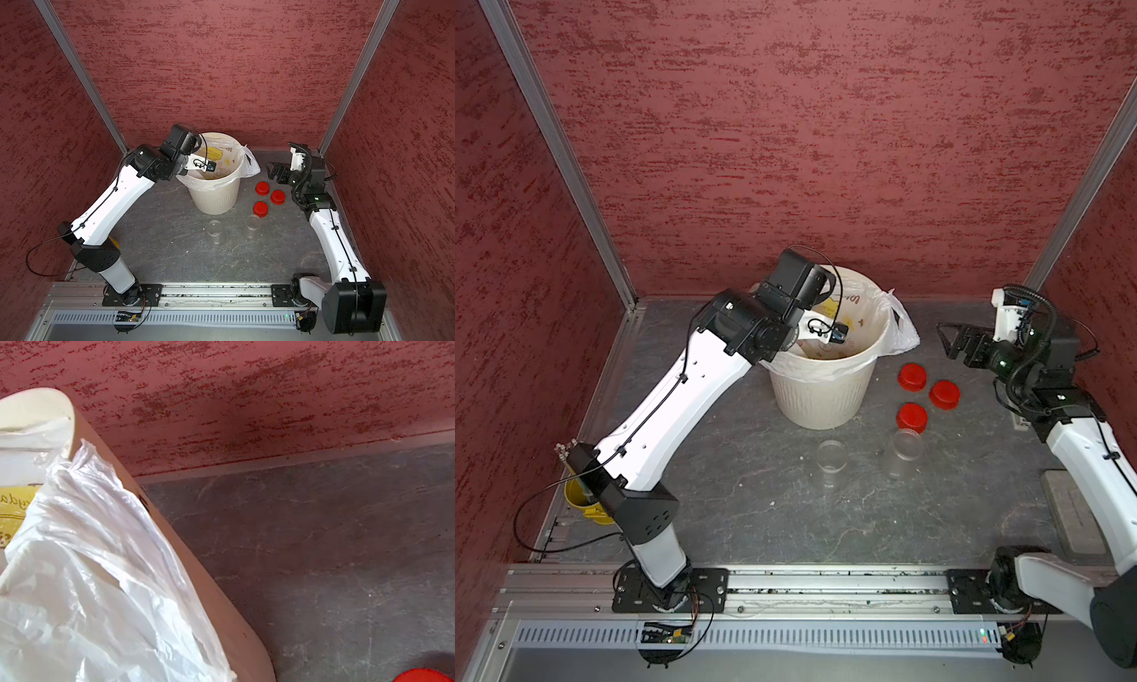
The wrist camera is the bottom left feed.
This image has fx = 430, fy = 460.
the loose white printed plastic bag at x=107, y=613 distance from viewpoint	191 millimetres
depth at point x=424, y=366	438 millimetres
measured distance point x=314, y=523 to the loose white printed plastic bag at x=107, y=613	346 millimetres
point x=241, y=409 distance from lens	571 millimetres
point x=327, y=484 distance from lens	523 millimetres
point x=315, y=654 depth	410 millimetres
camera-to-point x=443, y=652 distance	354 millimetres
